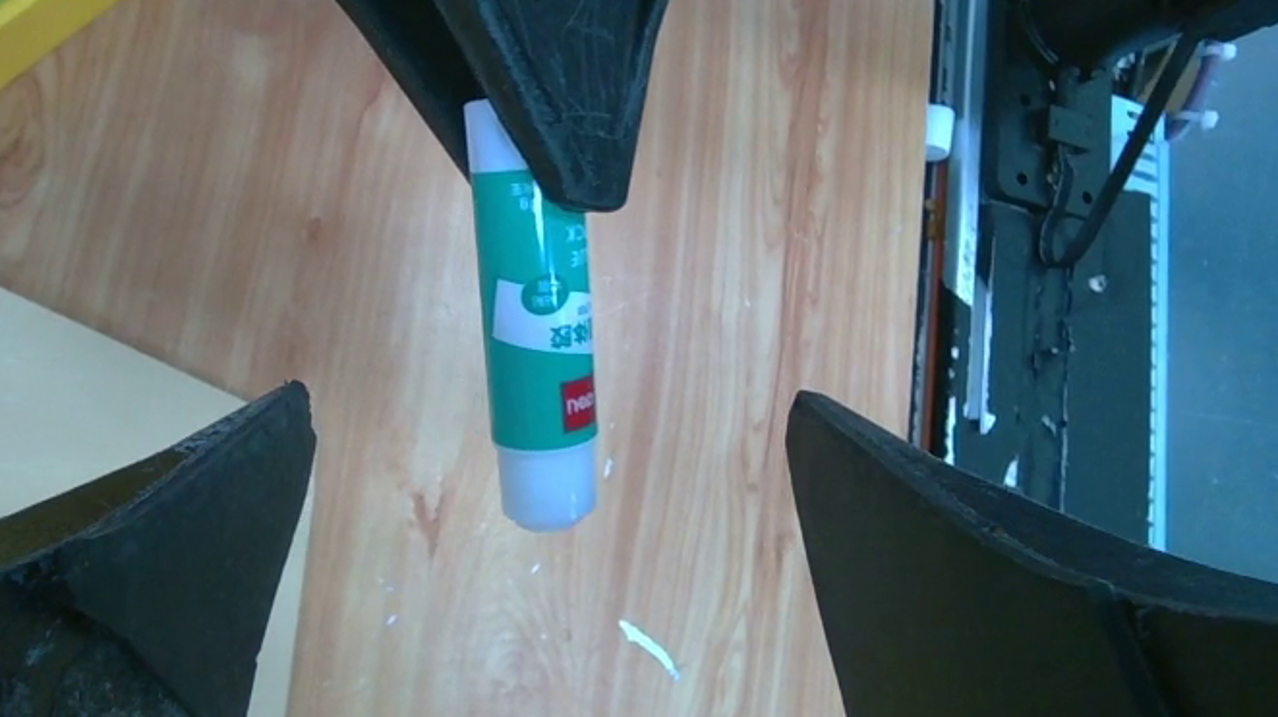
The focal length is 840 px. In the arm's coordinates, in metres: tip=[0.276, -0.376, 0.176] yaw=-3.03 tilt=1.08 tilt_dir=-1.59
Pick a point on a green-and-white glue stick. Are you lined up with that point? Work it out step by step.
Green-and-white glue stick: pixel (542, 350)
Spot straight below the gripper: (548, 409)
Offset right in the image ≈ -0.005 m
Offset up in the image ≈ 0.009 m
Image right, in the arm's axes = (cos(yaw), sin(yaw)) = (cos(-3.03), sin(-3.03)) = (-0.994, -0.111)
Image up, in the arm's axes = (-sin(yaw), cos(yaw)) = (0.111, -0.994)
Move = offset right × image right + offset up × image up = -0.005 × (-0.994, -0.111) + 0.009 × (0.111, -0.994) = (0.006, -0.008) m
Goal = tip + move = (0.276, -0.376) + (0.006, -0.008) = (0.282, -0.384) m
Length of the move = √(0.006² + (-0.008)²) = 0.010 m
Lined up (within 0.02 m)? 0.010 < 0.02, so yes
